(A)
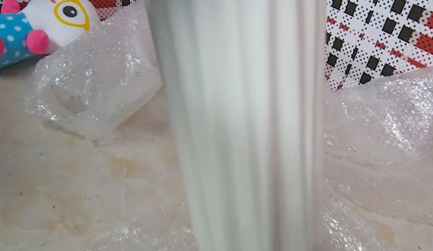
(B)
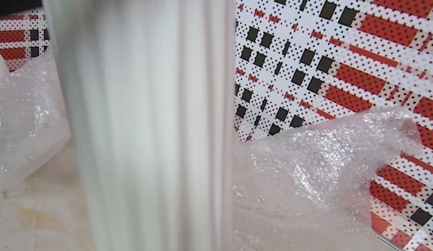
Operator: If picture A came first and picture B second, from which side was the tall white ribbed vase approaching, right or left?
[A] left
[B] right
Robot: [B] right
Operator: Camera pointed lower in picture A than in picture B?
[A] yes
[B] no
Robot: [A] yes
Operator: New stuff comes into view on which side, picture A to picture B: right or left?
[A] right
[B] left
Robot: [A] right
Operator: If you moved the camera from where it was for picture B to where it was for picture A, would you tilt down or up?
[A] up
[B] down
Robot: [B] down
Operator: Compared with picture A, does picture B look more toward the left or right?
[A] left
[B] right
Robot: [B] right
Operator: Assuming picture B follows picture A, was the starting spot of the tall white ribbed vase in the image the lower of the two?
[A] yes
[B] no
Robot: [B] no
